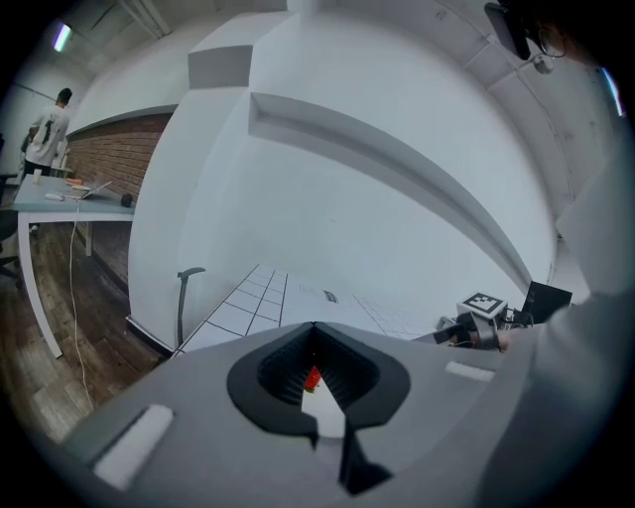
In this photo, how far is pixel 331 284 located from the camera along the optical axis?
2.403ft

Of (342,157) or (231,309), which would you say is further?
(342,157)

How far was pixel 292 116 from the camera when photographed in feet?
1.922

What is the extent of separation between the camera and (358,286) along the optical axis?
742mm

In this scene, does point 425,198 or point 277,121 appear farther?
point 425,198

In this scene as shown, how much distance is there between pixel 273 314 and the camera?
11.37 inches

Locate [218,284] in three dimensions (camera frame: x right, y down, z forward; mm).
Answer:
(-528, 170, 712)

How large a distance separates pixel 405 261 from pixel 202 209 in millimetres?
1021

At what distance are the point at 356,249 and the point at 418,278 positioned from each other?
0.419m

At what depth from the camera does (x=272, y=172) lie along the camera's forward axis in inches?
25.61

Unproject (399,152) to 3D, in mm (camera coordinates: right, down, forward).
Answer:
(391, -479, 581)

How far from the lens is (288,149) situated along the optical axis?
0.638 metres

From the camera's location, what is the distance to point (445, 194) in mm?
694

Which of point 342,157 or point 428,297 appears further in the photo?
point 428,297

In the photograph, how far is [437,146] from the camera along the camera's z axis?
51.1 cm

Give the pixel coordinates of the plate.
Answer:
(322,399)

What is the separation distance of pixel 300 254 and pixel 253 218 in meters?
0.284

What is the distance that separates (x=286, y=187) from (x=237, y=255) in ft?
1.349
